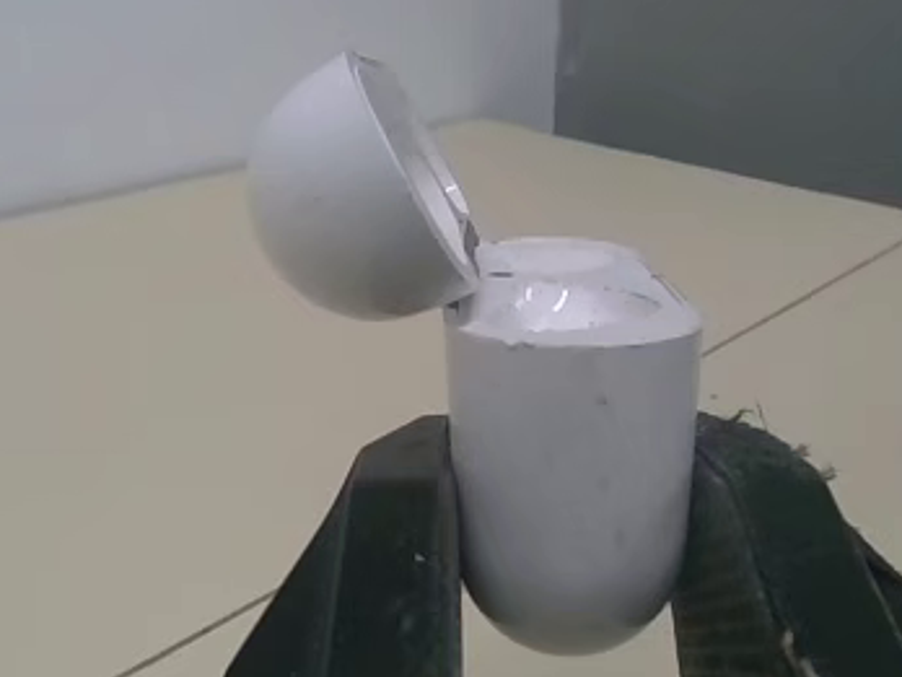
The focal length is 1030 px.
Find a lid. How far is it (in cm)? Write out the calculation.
Position in the image: (356, 195)
Opposite edges: (295, 87), (408, 312)
Size in the image = √((408 - 295)² + (312 - 87)²) = 252 px
Physical size ≈ 1.9 cm
Distance = focal length · physical size / size in the image = 1030 · 1.9 / 252 = 7.8 cm
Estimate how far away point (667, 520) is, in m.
0.08
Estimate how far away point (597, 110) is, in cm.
86.8
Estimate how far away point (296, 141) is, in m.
0.08
